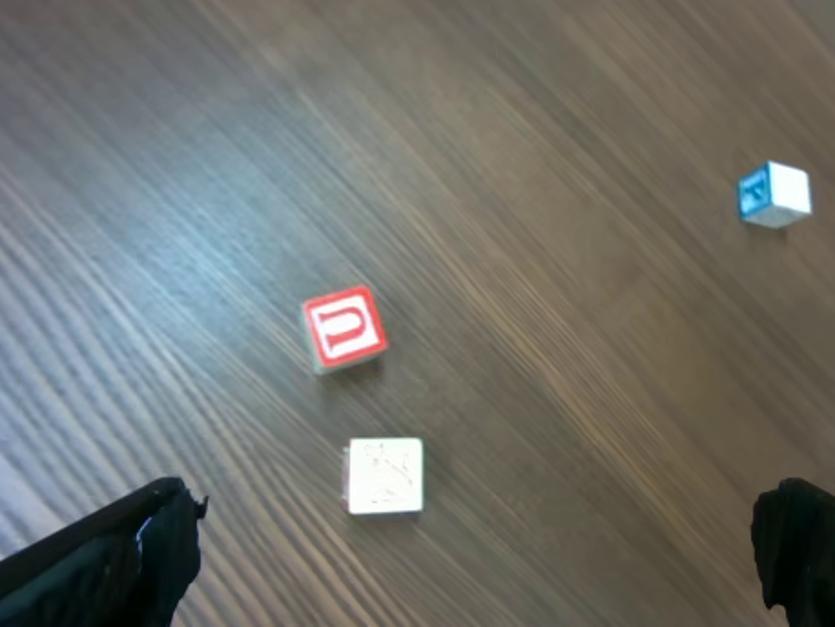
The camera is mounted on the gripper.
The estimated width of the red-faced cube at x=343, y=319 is 3.1 centimetres.
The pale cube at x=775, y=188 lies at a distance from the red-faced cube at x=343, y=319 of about 27.7 centimetres.
